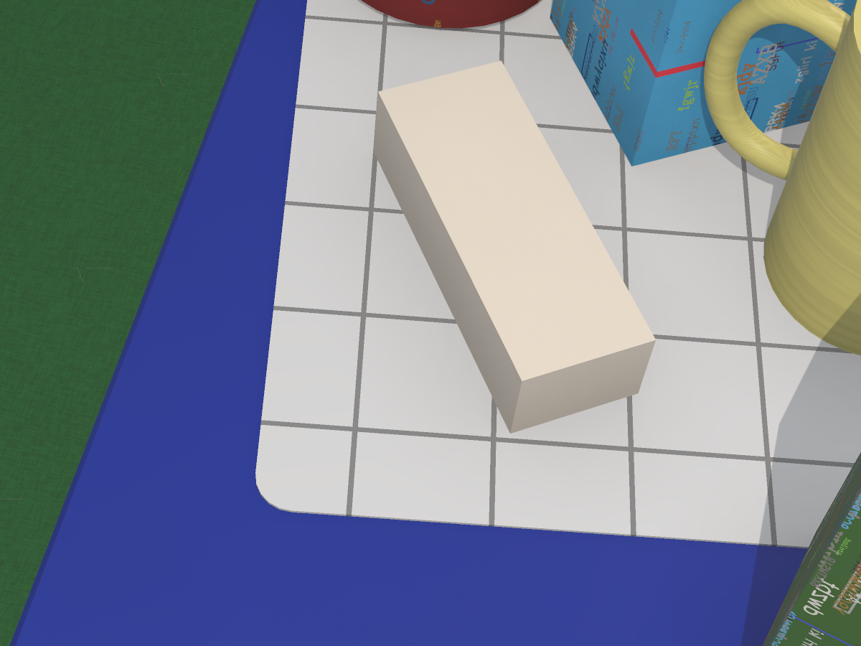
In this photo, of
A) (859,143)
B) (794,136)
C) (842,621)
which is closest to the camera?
(842,621)

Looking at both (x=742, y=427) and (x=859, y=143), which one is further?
(x=742, y=427)

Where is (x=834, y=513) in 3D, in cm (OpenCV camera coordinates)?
(9.9, 4.7, 42.7)

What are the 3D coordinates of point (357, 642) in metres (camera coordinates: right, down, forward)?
(-0.019, 0.085, 0.462)

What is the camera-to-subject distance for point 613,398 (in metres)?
0.508

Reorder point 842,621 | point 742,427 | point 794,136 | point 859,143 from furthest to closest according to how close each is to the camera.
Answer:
point 794,136 → point 742,427 → point 859,143 → point 842,621

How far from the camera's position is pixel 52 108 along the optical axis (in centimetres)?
154.6

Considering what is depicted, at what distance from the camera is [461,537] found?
0.482 m

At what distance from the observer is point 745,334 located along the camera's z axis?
0.527 m

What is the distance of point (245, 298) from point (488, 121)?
0.300 ft

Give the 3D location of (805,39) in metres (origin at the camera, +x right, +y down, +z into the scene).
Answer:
(0.116, -0.088, 0.537)

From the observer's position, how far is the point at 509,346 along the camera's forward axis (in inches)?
19.03

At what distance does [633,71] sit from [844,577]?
20.8 centimetres

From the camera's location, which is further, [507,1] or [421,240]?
[507,1]

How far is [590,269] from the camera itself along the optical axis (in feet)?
1.641

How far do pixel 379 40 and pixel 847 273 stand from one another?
0.587 ft

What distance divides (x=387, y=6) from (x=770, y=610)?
0.776ft

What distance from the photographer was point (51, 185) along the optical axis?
58.94 inches

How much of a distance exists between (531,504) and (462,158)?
0.350ft

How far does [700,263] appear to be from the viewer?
54.1 centimetres

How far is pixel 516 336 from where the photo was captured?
0.485 meters

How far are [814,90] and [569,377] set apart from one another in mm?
145

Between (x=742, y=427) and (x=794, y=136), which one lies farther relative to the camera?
(x=794, y=136)
